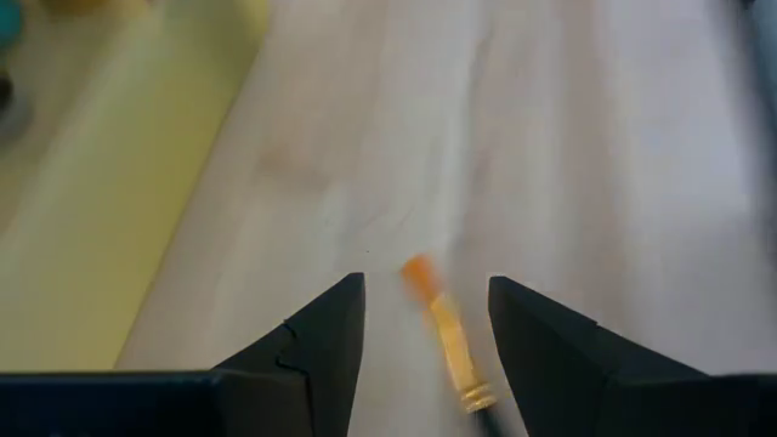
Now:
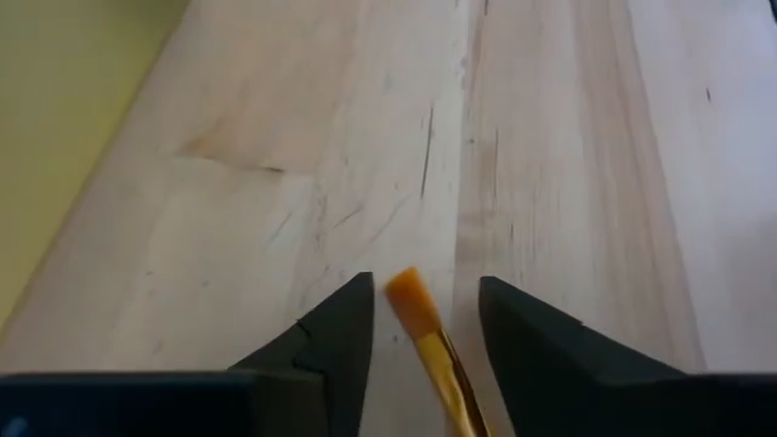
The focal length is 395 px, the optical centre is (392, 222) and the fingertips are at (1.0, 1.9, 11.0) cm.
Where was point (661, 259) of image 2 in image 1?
[622, 250]
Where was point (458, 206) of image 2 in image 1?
[456, 207]
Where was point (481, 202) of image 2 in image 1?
[474, 204]
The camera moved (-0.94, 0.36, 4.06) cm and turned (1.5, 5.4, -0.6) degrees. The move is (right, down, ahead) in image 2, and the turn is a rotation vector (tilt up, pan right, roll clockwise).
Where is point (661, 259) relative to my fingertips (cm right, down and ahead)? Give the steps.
Match in image 1: (622, 250)
Lens distortion: small
Corrected for the turn = (622, 250) rotated by (-1.5, -5.4, 0.6) degrees = (575, 261)
Shift in x = 575 - 661 = -86 px
Pixels from centre = 575 - 392 = 183 px
Depth = (focal length * move right - pixels from centre * move ahead) / shift = (395 * (-0.94) - 183 * 4.06) / (-86) = (-371.3 - 742.98) / (-86) = -1114.28 / (-86) = 13.0 cm
Right of the camera = (x - centre x) * depth / focal length = (661 - 392) * 13.0 / 395 = 8.9 cm
Down from the camera = (y - centre y) * depth / focal length = (259 - 222) * 13.0 / 395 = 1.2 cm
From the fingertips = (right, down, depth) - fingertips = (8.9, 1.2, 13.0) - (1.0, 1.9, 11.0) = (7.9, -0.7, 2.0) cm
Between the fingers? no
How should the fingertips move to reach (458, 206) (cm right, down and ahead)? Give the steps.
Match in image 1: (456, 207)
Lens distortion: small
Corrected for the turn = (456, 207) rotated by (-1.5, -5.4, 0.6) degrees = (418, 218)
Shift in x = 418 - 458 = -40 px
Pixels from centre = 418 - 392 = 26 px
Depth = (focal length * move right - pixels from centre * move ahead) / shift = (395 * (-0.94) - 26 * 4.06) / (-40) = (-371.3 - 105.56) / (-40) = -476.86 / (-40) = 11.9 cm
Right of the camera = (x - centre x) * depth / focal length = (458 - 392) * 11.9 / 395 = 2.0 cm
Down from the camera = (y - centre y) * depth / focal length = (206 - 222) * 11.9 / 395 = -0.5 cm
From the fingertips = (right, down, depth) - fingertips = (2.0, -0.5, 11.9) - (1.0, 1.9, 11.0) = (1.0, -2.4, 0.9) cm
Between the fingers? no
